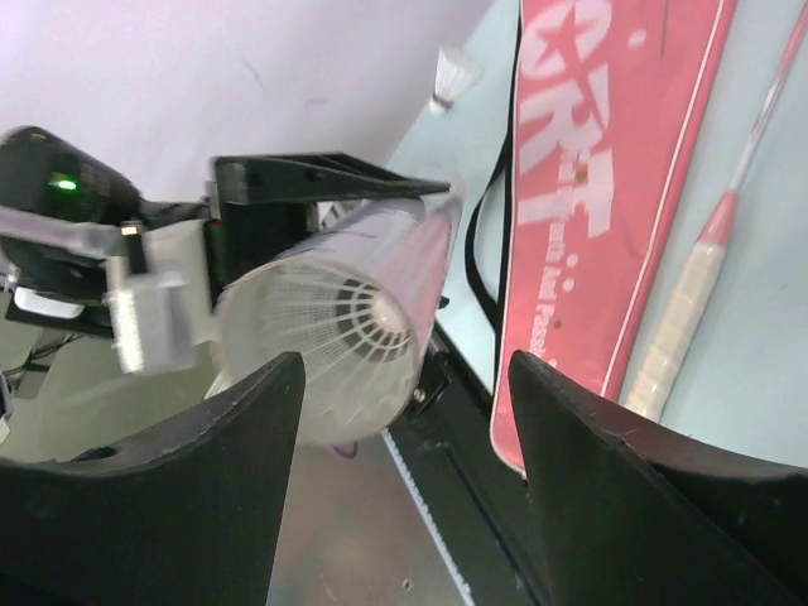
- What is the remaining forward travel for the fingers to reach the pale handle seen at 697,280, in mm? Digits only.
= 169
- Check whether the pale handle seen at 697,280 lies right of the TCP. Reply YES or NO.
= YES
